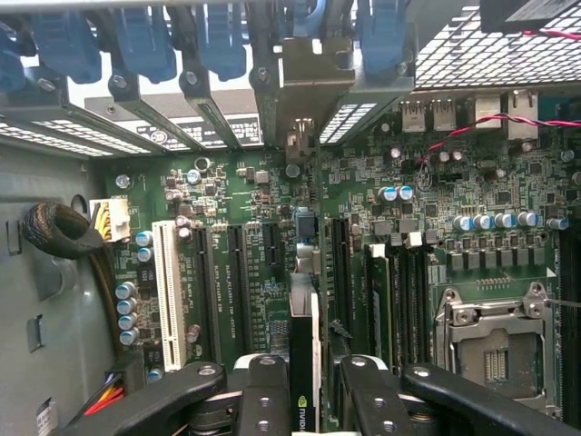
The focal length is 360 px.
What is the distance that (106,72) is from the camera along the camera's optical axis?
100 mm

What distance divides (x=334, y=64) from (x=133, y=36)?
53 mm

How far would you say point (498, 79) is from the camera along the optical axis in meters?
0.170

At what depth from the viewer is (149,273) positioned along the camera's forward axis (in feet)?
0.696

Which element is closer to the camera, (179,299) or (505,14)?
(505,14)

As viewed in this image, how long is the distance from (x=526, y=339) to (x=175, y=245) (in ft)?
0.738

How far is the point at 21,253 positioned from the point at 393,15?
0.164 meters

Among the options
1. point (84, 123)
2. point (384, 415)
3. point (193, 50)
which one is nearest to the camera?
point (384, 415)

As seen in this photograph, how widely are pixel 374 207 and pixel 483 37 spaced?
0.363 ft

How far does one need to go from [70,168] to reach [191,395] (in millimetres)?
153

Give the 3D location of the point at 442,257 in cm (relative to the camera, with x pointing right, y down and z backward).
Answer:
(9.4, 2.2, -21.9)

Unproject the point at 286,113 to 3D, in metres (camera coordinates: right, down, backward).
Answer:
(-0.001, -0.040, -0.133)

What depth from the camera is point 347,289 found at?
21.4 cm

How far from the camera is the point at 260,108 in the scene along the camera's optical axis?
0.122 metres

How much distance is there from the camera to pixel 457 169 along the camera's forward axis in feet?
0.707

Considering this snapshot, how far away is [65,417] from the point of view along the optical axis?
169mm

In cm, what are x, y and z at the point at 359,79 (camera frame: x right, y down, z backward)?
(2.1, -4.2, -10.4)

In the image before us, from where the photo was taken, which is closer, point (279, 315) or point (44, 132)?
point (44, 132)

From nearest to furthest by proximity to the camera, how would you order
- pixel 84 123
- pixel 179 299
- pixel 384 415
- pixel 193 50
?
pixel 384 415
pixel 193 50
pixel 84 123
pixel 179 299

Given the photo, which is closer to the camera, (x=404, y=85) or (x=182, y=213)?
(x=404, y=85)

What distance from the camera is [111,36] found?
94mm

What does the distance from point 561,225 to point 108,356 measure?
0.286m

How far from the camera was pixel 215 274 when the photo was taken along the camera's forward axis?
0.703 ft
